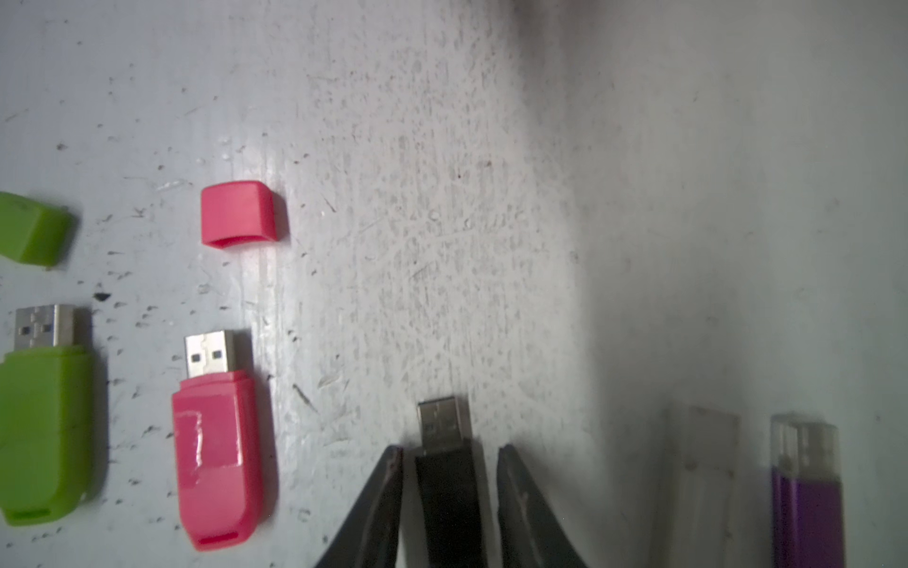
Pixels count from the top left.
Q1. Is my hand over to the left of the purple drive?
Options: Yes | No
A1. Yes

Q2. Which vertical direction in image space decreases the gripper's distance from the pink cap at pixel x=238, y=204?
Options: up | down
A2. up

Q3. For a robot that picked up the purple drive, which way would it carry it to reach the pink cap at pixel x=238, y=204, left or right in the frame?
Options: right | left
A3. left

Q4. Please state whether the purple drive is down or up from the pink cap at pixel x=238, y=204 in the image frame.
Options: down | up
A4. down

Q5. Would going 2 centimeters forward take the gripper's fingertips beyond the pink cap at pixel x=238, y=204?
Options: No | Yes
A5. No

